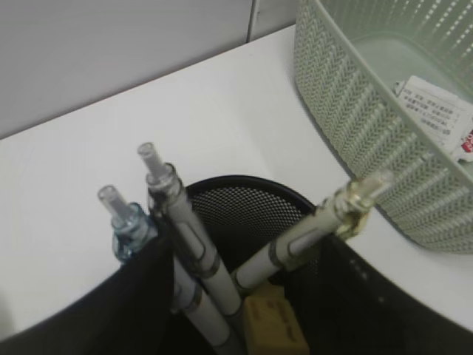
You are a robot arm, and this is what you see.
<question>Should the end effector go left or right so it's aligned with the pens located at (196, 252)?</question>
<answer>The pens located at (196, 252) lies to the gripper's left.</answer>
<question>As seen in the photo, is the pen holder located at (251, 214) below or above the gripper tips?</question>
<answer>The pen holder located at (251, 214) appears above the gripper tips in the photo.</answer>
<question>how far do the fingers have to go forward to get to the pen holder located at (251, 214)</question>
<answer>Along the gripper's pointing direction, the pen holder located at (251, 214) lies ahead of the fingertips by 43 mm.</answer>
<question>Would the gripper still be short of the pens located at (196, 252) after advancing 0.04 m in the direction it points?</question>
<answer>no</answer>
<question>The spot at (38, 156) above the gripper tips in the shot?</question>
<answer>Yes.</answer>
